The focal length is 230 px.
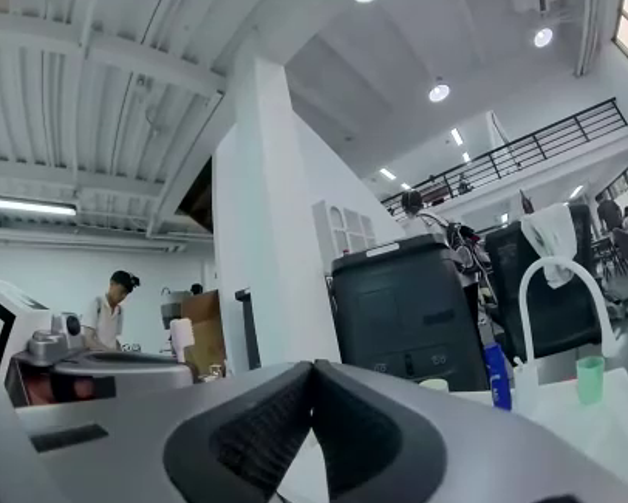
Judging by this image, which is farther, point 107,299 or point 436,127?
point 436,127

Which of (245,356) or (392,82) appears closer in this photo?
(245,356)

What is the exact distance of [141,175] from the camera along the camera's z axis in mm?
2325

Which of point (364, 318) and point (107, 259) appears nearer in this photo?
point (364, 318)

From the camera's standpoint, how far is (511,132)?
4.232 metres

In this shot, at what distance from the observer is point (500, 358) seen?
1.383 feet

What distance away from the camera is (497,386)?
41.9cm

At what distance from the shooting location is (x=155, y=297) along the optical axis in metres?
3.323

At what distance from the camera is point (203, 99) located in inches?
61.80

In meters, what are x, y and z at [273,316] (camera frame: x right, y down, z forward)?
(-0.149, 0.236, 0.827)

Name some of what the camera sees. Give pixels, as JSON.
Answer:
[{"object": "green cup", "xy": [591, 378]}]

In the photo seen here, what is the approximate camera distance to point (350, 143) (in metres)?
6.563

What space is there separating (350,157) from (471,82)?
3.838 metres

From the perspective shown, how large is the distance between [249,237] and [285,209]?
0.632 feet

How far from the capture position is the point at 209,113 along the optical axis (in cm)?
156.3

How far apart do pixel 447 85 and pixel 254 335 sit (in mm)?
6296

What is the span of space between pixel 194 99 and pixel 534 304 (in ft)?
8.444

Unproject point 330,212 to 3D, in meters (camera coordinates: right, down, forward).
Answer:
(0.166, -0.398, 2.364)
